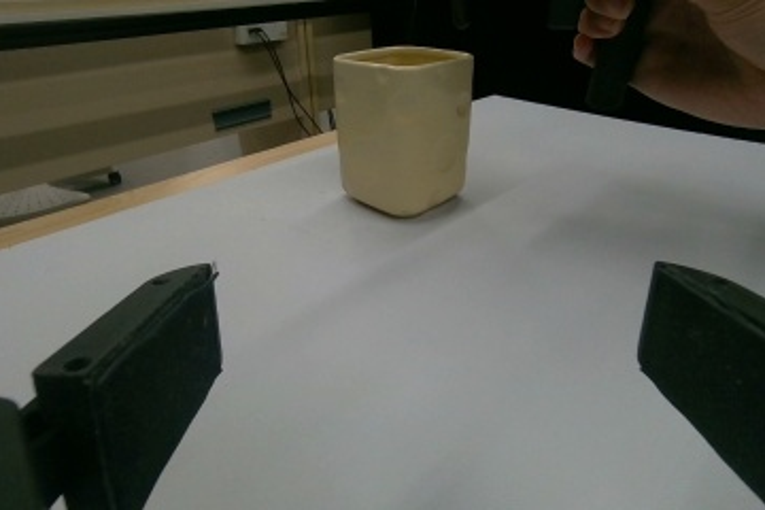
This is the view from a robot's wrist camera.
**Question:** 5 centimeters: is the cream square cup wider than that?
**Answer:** Yes.

